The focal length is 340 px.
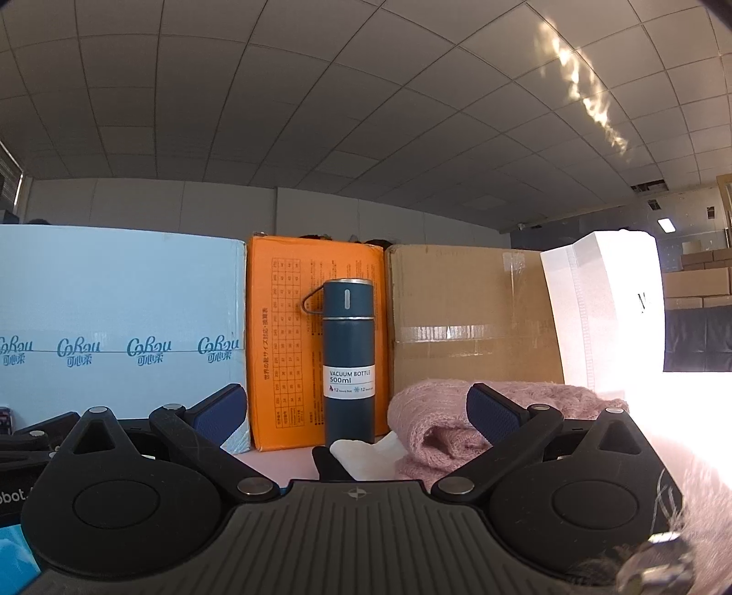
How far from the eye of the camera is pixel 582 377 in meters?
0.38

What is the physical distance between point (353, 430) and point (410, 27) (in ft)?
7.34

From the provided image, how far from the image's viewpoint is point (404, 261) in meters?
0.49

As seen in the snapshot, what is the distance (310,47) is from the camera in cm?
177.5

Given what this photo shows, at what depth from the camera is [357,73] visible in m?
2.07

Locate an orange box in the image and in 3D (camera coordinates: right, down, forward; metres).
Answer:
(293, 343), at (-0.081, 0.052, 0.450)

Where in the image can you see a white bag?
(604, 311)

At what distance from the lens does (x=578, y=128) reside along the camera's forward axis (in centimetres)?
239.9

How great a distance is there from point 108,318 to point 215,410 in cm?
31.1

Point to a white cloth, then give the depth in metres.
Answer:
[366, 458], 0.329 metres

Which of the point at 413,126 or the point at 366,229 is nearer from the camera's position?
the point at 413,126

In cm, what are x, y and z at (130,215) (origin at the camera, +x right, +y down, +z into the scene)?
(-265.4, -105.9, 332.7)

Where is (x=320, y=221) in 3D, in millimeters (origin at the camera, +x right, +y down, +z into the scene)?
(-439, -1091, 4358)

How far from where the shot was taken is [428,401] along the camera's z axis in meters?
0.25

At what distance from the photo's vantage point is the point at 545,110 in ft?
7.45

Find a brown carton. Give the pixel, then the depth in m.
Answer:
(471, 330), 0.490 m

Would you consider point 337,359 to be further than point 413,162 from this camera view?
No

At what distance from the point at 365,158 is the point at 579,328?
11.378 ft

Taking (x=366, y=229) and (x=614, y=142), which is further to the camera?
(x=366, y=229)

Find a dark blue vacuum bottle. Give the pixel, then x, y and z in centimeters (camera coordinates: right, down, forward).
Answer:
(350, 362), at (-0.4, 6.9, 41.0)

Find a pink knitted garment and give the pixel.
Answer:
(458, 412)

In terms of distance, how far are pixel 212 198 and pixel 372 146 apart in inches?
80.44

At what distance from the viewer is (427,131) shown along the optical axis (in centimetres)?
287.3
